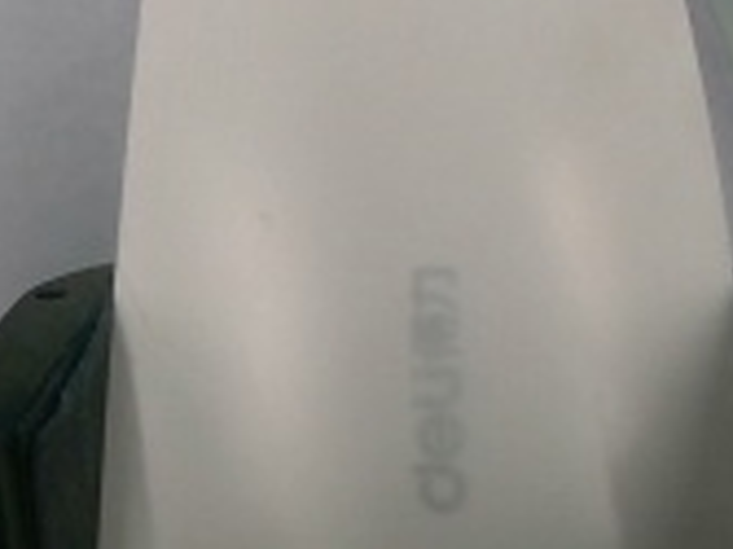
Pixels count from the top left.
The spot at pixel <98, 322>: less than 20 centimetres from camera? yes
Let me know the depth of the spot seen at <414, 327>. Measure in cm. Reply in plain English. Approximately 8.8 centimetres.
is the spot at pixel <147, 472> further away than 12 centimetres from cam no
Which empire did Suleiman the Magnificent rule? Suleiman the Magnificent ruled the Ottoman Empire.
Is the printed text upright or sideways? Sideways
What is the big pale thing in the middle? It is a smooth, off-white object with a logo printed on it, but its exact kind isn't clear.
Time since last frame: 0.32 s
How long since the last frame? 0.32 s
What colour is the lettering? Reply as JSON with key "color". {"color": "grey"}
